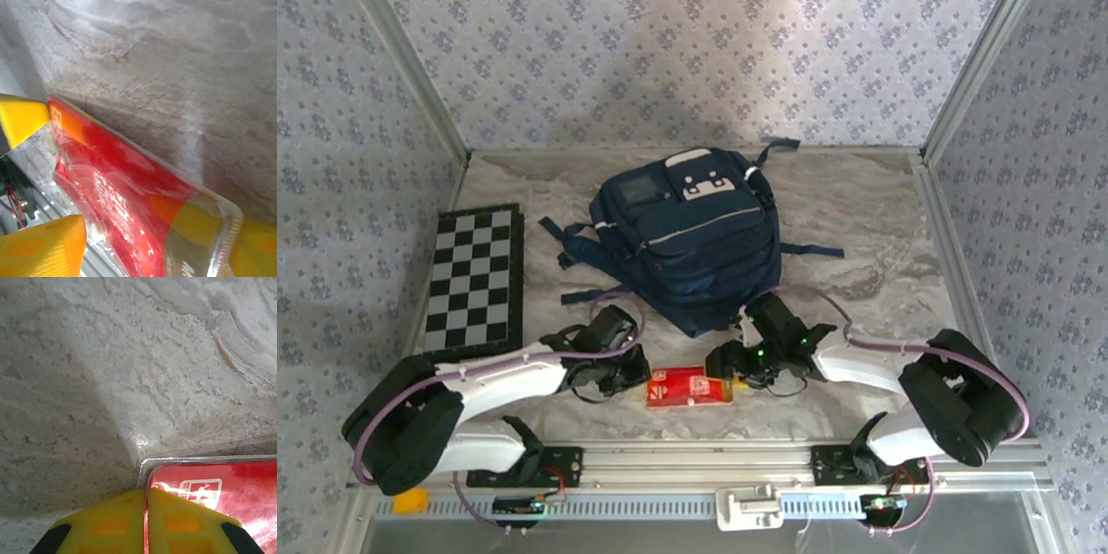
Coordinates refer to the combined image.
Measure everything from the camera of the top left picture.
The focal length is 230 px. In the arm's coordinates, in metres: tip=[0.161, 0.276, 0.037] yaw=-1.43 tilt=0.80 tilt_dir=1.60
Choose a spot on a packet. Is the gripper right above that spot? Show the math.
Packet: at (115, 184)
Going straight down, the gripper lands at: (147, 223)
Offset right in the image ~ -0.024 m
Offset up in the image ~ 0.007 m
Image right, in the arm's axes = (cos(yaw), sin(yaw)) = (cos(-1.43), sin(-1.43)) = (0.140, -0.990)
Image up, in the arm's axes = (-sin(yaw), cos(yaw)) = (0.990, 0.140)
Move = offset right * image right + offset up * image up = -0.024 * (0.140, -0.990) + 0.007 * (0.990, 0.140) = (0.004, 0.025) m
Target = tip + move = (0.161, 0.276) + (0.004, 0.025) = (0.165, 0.301) m
Length of the move = sqrt(0.004**2 + 0.025**2) = 0.025 m
Lined up (within 0.02 m)? 0.025 >= 0.02, so no
